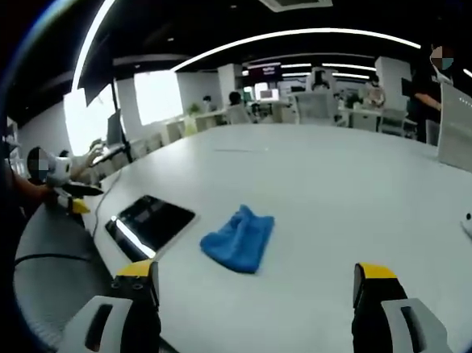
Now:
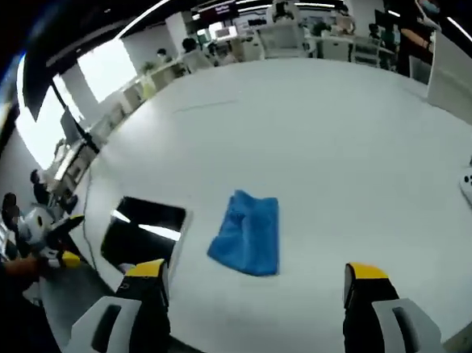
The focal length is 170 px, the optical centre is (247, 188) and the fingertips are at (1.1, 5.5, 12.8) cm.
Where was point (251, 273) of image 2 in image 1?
[230, 267]
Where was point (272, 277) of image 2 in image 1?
[249, 275]
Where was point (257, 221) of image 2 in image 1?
[250, 228]
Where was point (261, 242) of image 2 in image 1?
[247, 244]
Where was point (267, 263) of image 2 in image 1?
[247, 261]
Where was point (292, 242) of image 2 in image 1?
[277, 251]
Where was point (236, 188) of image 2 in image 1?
[241, 203]
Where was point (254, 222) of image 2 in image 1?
[248, 229]
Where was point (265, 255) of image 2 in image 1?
[247, 255]
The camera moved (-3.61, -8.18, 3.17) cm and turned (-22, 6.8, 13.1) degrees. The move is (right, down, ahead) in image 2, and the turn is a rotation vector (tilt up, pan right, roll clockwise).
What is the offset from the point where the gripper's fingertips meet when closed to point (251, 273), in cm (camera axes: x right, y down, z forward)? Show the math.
Same point in image 1: (230, 267)
Lens distortion: small
With the camera's turn undone = (230, 267) rotated by (22, -6.8, -13.1) degrees = (222, 201)
Disparity in y = 201 − 273 = -72 px
Pixels from centre = 201 − 188 = 13 px
Depth = (focal length × move down − pixels from centre × move ahead) / disparity = (170 × (-8.18) − 13 × 3.17) / (-72) = (-1390.6 − 41.21) / (-72) = -1431.81 / (-72) = 19.9 cm
Right of the camera ≈ 0.5 cm
Down from the camera ≈ 11.0 cm
Offset = (right, down, depth) − fingertips = (0.5, 11.0, 19.9) − (1.1, 5.5, 12.8) = (-0.6, 5.5, 7.1) cm
Between the fingers? no
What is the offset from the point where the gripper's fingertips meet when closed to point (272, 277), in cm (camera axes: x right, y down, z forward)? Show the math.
Same point in image 1: (249, 275)
Lens distortion: large, but it mostly cancels out here
With the camera's turn undone = (249, 275) rotated by (22, -6.8, -13.1) degrees = (240, 203)
Disparity in y = 203 − 277 = -74 px
Pixels from centre = 203 − 188 = 15 px
Depth = (focal length × move down − pixels from centre × move ahead) / disparity = (170 × (-8.18) − 15 × 3.17) / (-74) = (-1390.6 − 47.55) / (-74) = -1438.15 / (-74) = 19.4 cm
Right of the camera ≈ 3.2 cm
Down from the camera ≈ 11.4 cm
Offset = (right, down, depth) − fingertips = (3.2, 11.4, 19.4) − (1.1, 5.5, 12.8) = (2.1, 5.9, 6.6) cm
Between the fingers? no
